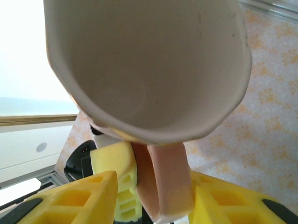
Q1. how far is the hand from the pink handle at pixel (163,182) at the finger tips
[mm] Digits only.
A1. 23

